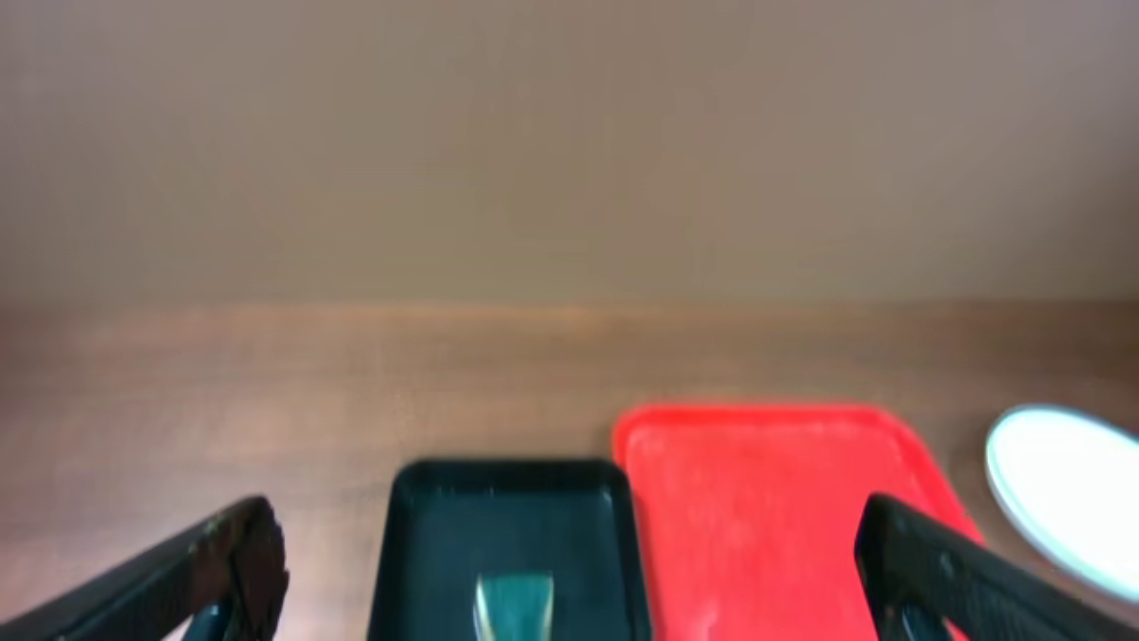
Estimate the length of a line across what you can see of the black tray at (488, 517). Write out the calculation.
Physical size ≈ 18.8 cm
Edges: (383, 550), (638, 550)
Size in pixels = 638 - 383 = 255 px
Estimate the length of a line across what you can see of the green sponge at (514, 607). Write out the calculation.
Physical size ≈ 5.2 cm
Edges: (476, 607), (552, 607)
Size in pixels = 552 - 476 = 76 px
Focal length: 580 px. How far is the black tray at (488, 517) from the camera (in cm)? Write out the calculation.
Depth = focal length * physical size / size in pixels = 580 * 18.8 / 255 = 42.8 cm
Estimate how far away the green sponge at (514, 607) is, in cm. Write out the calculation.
Depth = focal length * physical size / size in pixels = 580 * 5.2 / 76 = 39.7 cm
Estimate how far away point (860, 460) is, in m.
0.54
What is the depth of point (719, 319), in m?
0.68
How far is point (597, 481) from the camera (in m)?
0.48
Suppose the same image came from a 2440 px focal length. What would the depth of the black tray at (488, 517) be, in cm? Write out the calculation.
Depth = focal length * physical size / size in pixels = 2440 * 18.8 / 255 = 179.9 cm
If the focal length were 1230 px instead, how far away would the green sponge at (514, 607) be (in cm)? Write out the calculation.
Depth = focal length * physical size / size in pixels = 1230 * 5.2 / 76 = 84.2 cm
